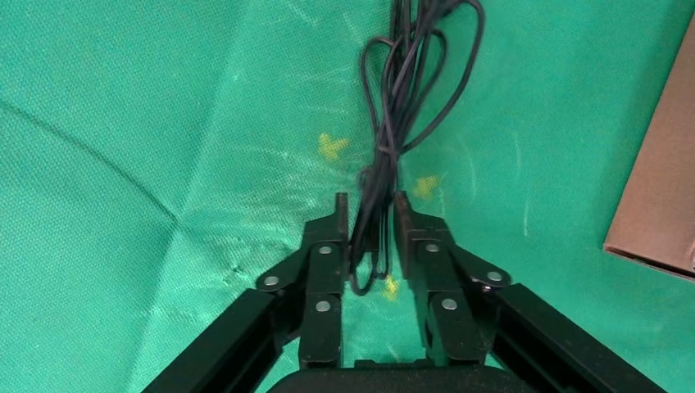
Measured in 3D, the distance from the spot at (193,318) to the spot at (629,341) is 11 inches.
Measured in 3D, the distance from the spot at (245,253) to the spot at (389,38) is 5 inches.
Measured in 3D, the distance from the spot at (307,261) to the spot at (192,191) is 3 inches.
The camera sees the spot at (245,253) at a depth of 6 inches.
In camera coordinates, the spot at (193,318) has a depth of 6 inches.
Looking through the camera, the spot at (629,341) is about 10 inches away.
